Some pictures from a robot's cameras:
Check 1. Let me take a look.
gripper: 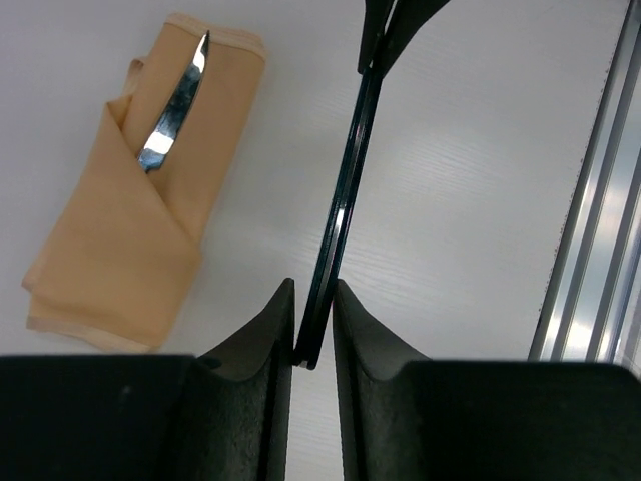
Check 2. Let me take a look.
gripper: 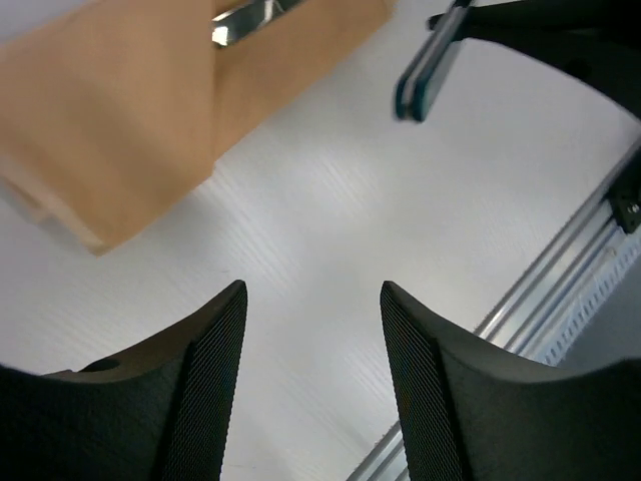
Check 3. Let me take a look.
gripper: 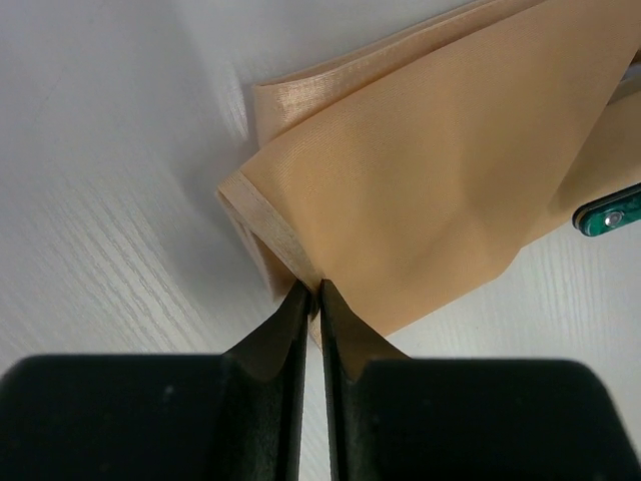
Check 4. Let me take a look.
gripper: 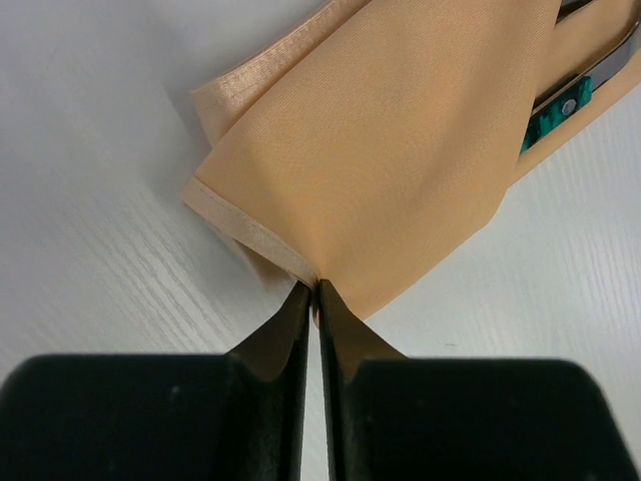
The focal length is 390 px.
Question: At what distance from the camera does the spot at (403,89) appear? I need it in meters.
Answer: The spot at (403,89) sits about 0.133m away.

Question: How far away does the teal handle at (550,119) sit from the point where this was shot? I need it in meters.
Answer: It's 0.156m away.

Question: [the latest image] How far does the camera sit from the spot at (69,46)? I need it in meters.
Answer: Around 0.126m.

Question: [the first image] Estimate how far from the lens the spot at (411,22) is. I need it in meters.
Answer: I'd estimate 0.126m.

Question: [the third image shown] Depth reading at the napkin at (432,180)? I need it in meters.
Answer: Depth: 0.146m.

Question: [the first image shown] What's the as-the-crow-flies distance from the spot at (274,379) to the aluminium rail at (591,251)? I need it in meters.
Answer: My estimate is 0.351m.

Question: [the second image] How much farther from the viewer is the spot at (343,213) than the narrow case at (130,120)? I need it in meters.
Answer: I'd say 0.090m.

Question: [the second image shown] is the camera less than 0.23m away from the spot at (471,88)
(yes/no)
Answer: No

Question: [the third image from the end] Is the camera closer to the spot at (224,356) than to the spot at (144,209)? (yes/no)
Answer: Yes

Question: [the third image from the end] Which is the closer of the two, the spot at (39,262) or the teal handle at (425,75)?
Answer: The teal handle at (425,75) is nearer.

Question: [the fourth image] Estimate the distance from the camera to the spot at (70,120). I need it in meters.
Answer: Somewhere near 0.131m.

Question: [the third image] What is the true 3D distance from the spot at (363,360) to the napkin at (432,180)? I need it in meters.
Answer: Close to 0.089m.

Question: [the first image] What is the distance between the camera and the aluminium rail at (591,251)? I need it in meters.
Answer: Its depth is about 0.331m.

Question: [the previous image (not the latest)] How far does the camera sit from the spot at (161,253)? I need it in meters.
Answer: Its depth is about 0.139m.

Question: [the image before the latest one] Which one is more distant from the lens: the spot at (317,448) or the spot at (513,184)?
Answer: The spot at (317,448), it's more distant.

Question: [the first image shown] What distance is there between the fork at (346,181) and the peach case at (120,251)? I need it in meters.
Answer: I get 0.205m.

